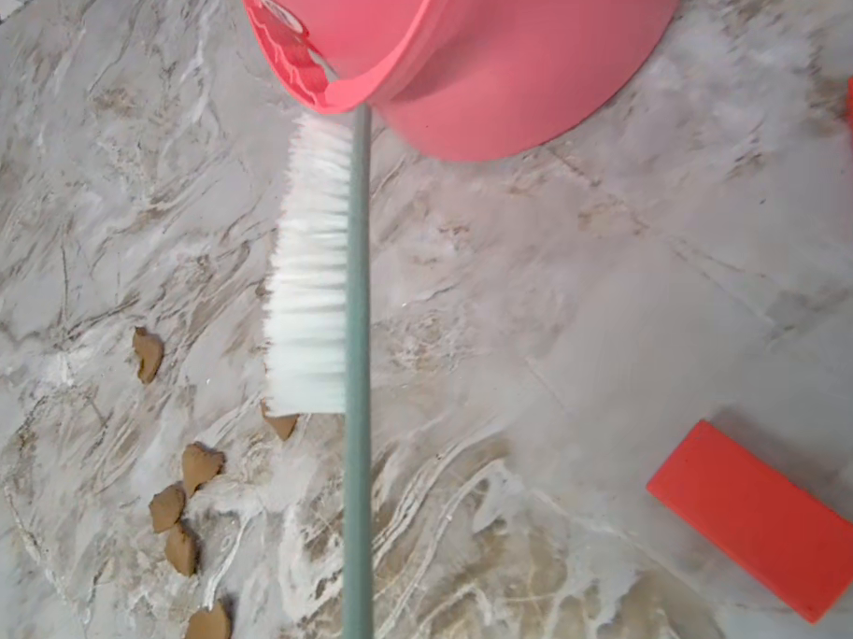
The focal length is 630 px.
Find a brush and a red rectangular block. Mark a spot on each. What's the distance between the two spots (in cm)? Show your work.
Brush: at (317, 308), depth ≈ 11.8 cm
Red rectangular block: at (772, 527), depth ≈ 20.0 cm
Offset in the image plane ≈ 15.0 cm
Depth offset = 20.0 - 11.8 = 8.2 cm
Straight-line distance = √(offset in the image plane² + depth offset²) = √(15.0² + 8.2²) = 17.1 cm
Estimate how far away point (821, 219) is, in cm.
22.7
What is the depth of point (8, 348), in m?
0.507
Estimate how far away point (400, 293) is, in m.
0.317
